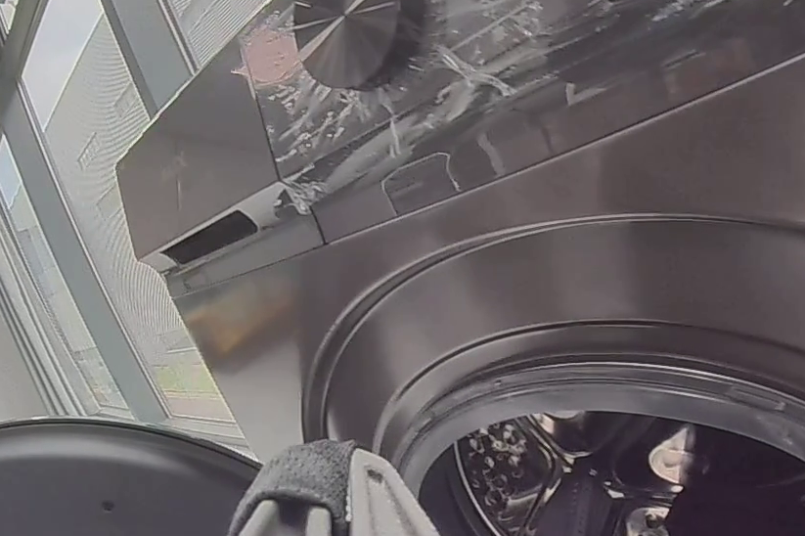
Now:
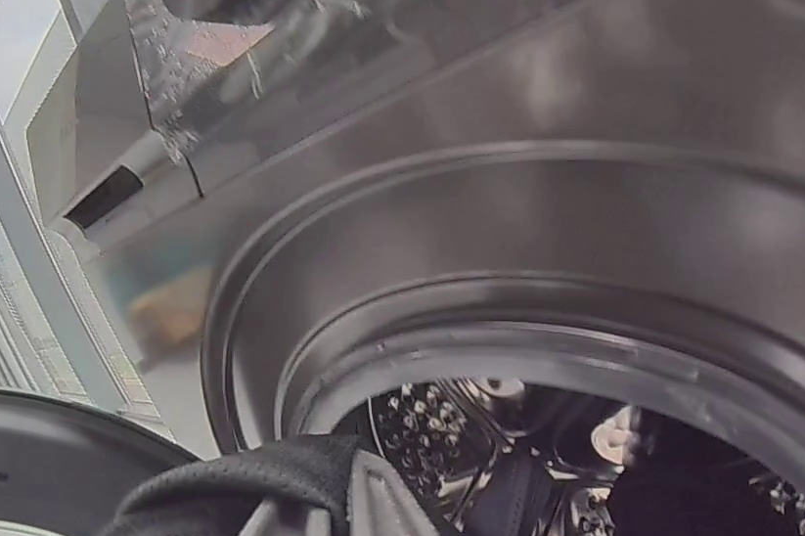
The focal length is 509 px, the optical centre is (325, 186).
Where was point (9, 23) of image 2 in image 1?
[51, 39]
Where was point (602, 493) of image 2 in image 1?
[660, 512]
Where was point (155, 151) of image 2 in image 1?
[277, 199]
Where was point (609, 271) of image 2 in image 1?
[712, 316]
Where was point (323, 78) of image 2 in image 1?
[464, 145]
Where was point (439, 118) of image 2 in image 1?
[573, 186]
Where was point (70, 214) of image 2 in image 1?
[170, 250]
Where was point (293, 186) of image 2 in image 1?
[423, 237]
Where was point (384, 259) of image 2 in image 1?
[506, 304]
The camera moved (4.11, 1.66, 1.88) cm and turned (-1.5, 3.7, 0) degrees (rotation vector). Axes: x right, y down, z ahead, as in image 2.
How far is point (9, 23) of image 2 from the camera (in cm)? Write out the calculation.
Same point in image 1: (51, 39)
Lens distortion: too large to triangulate
Depth ≈ 194.6 cm
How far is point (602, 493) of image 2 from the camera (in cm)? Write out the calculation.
Same point in image 1: (660, 512)
Lens distortion: too large to triangulate
Depth ≈ 39.9 cm
